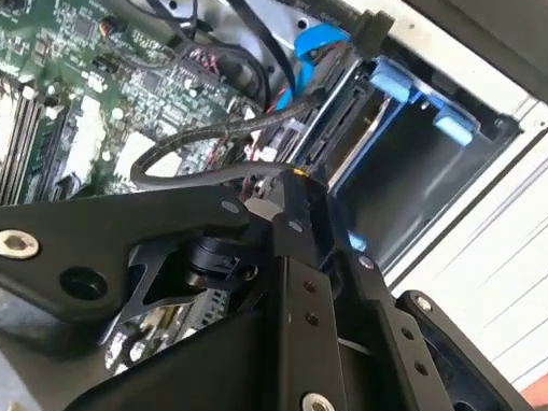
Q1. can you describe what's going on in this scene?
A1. a black gripper with metal bolts is reaching over the open inside of a computer. there's a circuit board, a bunch of cables and a dark drive bay area with some coloured plastic clips. a light surface with thin lines shows at the side.

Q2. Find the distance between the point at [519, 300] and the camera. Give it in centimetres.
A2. 38.2

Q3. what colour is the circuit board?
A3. the circuit board is green.

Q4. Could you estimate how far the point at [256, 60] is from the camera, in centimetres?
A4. 31.2

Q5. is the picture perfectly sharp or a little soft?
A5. a little soft

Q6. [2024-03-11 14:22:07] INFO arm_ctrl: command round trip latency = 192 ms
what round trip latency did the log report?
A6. 192 ms

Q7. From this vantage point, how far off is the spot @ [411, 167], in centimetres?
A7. 24.3

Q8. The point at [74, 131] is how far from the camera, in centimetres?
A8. 36.2

